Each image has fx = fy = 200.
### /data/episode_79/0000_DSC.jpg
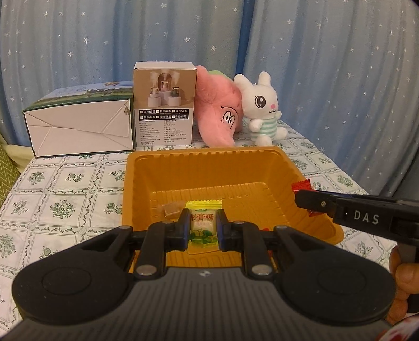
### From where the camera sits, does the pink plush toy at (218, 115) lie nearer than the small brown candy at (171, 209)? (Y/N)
N

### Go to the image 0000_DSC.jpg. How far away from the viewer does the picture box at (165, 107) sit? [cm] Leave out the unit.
39.9

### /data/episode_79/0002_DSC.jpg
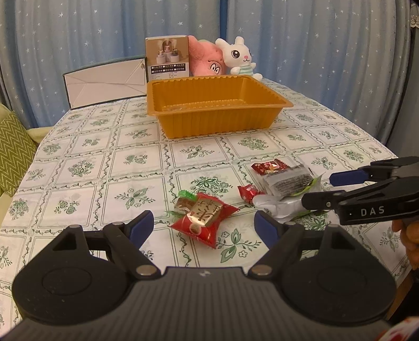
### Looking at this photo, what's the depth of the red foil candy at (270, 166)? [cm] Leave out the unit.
26.2

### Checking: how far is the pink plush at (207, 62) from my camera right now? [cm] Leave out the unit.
57.7

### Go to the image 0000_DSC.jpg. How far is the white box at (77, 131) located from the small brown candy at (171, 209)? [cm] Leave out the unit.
27.3

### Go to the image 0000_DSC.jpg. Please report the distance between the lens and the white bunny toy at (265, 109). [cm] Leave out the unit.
43.7

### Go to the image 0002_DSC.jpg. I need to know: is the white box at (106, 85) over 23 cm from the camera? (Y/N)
Y

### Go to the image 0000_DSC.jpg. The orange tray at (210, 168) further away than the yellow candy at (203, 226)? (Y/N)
Y

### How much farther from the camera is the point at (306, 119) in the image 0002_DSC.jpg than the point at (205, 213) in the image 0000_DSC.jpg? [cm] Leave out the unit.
29.9

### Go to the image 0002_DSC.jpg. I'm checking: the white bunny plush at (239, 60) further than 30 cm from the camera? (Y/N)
Y

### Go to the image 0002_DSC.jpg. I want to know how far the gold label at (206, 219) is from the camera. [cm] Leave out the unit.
17.8

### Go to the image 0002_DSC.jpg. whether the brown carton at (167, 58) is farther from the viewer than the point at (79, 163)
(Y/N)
Y

